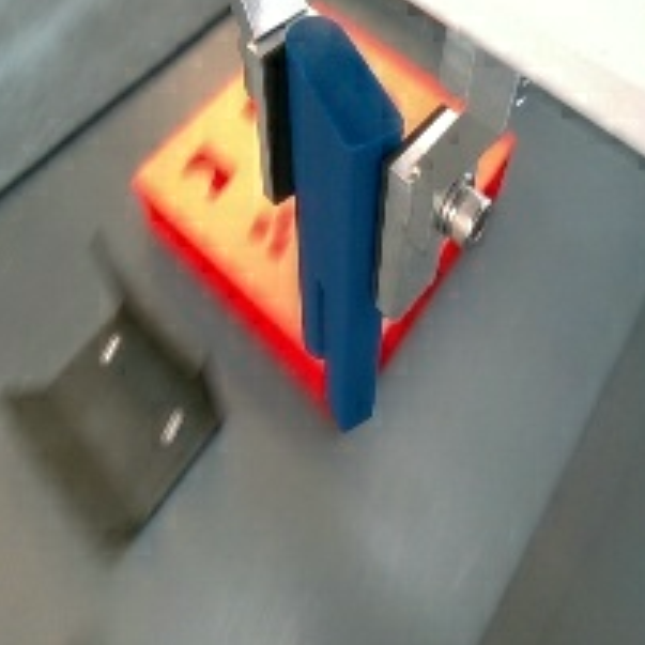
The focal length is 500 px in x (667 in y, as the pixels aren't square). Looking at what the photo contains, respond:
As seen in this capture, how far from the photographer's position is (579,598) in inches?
11.75

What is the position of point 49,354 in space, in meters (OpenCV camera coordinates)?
(-0.223, 0.020, 0.407)

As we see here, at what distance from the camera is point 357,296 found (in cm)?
13.7

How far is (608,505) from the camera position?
0.323 m

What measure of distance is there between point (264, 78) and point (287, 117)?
0.011 meters

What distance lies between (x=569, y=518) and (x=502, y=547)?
4.7cm

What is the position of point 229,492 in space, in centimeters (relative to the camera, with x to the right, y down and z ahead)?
(-6.8, 9.3, 36.3)

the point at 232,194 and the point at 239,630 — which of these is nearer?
the point at 239,630

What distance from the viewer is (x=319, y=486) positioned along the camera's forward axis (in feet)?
1.196

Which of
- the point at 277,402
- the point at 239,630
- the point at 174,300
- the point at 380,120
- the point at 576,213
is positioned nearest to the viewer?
the point at 380,120

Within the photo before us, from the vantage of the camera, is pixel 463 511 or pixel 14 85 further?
pixel 14 85

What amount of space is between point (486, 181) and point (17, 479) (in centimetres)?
40.4

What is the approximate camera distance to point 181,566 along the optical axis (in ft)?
1.125

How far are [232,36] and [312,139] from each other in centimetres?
49.9

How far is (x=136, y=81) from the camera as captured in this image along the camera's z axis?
1.741 feet

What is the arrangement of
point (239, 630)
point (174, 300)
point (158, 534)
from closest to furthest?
point (239, 630), point (158, 534), point (174, 300)

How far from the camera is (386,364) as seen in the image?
402 millimetres

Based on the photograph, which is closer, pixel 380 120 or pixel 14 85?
pixel 380 120

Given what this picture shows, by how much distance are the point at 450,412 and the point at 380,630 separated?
13.2 cm

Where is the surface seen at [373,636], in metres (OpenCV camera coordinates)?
(0.034, 0.154, 0.325)

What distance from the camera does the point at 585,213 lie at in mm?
463

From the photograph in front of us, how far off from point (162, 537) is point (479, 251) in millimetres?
315

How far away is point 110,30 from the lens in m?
0.516
